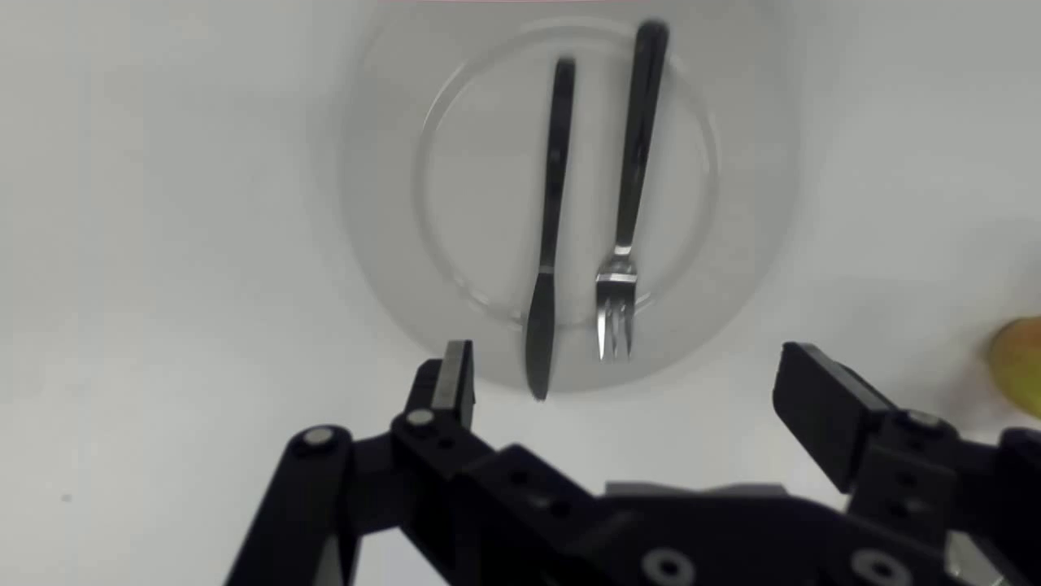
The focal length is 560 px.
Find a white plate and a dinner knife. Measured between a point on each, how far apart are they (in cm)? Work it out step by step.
White plate: at (381, 203), depth ≈ 32.4 cm
Dinner knife: at (554, 191), depth ≈ 32.7 cm
Gap in the image plane ≈ 10.1 cm
Depth gap = 32.7 - 32.4 = 0.3 cm
Distance = √(gap in the image plane² + depth gap²) = √(10.1² + 0.3²) = 10.1 cm
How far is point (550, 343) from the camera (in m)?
0.36
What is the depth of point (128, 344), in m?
0.39
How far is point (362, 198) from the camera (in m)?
0.32
